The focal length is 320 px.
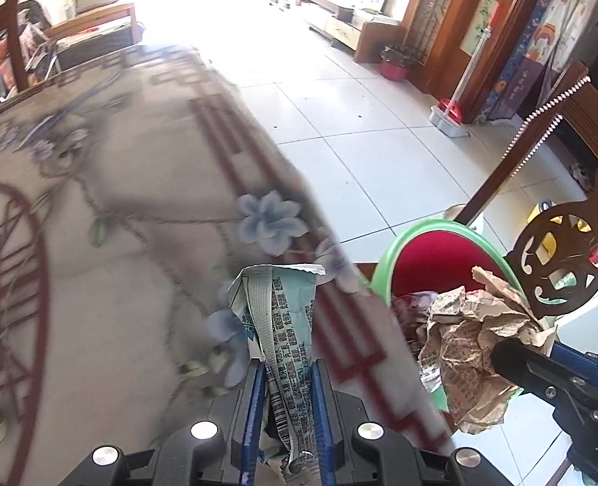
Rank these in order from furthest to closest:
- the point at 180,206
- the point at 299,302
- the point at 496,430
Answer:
the point at 496,430
the point at 180,206
the point at 299,302

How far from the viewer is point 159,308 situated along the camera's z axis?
0.210 m

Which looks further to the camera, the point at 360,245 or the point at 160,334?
the point at 360,245

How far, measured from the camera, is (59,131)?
310mm

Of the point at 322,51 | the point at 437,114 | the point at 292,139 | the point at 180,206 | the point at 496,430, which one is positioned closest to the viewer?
the point at 180,206

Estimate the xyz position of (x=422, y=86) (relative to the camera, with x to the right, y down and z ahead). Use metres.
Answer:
(0.918, -1.200, 2.082)

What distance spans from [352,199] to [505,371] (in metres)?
1.253

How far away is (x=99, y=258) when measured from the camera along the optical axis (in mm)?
224

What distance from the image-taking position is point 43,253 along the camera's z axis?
218mm

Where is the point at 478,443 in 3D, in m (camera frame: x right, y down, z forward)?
(0.649, 0.671, 0.834)

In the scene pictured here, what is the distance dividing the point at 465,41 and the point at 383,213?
59.44 inches

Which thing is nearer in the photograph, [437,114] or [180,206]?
[180,206]

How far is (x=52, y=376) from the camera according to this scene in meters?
0.166

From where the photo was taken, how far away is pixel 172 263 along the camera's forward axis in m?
0.230

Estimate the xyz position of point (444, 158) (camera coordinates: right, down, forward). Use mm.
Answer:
(819, -500, 1650)

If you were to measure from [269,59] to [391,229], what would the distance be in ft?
5.203

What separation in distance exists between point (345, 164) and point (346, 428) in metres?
1.453

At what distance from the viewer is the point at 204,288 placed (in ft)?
0.732

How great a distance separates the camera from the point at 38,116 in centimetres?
33.2

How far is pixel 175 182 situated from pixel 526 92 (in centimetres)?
288.3

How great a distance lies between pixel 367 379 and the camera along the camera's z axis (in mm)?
202

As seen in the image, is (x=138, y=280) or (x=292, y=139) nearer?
(x=138, y=280)

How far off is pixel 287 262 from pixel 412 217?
1.207m
